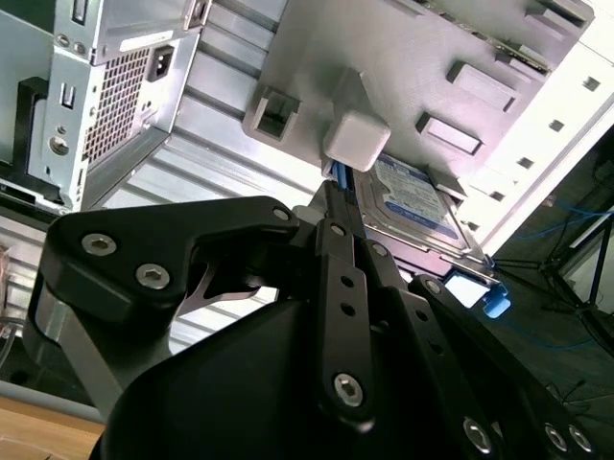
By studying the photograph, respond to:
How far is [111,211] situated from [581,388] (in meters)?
2.271

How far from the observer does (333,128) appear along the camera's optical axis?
8.11 inches

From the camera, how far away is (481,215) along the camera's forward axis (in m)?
0.387

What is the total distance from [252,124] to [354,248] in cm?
20.3

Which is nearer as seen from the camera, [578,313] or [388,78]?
[388,78]

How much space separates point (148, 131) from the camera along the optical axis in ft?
1.072

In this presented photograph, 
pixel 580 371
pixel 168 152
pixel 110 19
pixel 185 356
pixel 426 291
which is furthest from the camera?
pixel 580 371

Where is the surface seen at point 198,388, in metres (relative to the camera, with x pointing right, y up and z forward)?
(-0.017, -0.026, 0.060)

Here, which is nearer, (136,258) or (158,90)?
(136,258)

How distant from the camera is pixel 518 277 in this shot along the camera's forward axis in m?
1.376

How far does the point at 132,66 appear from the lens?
242 mm

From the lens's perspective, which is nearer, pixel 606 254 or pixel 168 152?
pixel 168 152

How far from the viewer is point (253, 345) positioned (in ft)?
0.241

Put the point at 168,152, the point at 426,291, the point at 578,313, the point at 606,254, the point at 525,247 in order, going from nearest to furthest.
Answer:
the point at 426,291, the point at 168,152, the point at 578,313, the point at 606,254, the point at 525,247

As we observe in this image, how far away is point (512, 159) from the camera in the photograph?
35.5 centimetres

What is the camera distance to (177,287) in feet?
0.246

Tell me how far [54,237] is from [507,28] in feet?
1.109

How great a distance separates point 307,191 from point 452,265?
184 millimetres

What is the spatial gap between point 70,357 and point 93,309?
0.049 feet

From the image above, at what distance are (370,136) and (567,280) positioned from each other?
1.394 metres

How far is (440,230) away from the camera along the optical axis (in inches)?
9.92

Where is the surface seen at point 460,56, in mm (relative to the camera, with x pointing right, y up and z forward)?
(124, 138, 302)

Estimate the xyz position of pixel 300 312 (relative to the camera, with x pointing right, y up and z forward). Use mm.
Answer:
(-1, -20, 88)
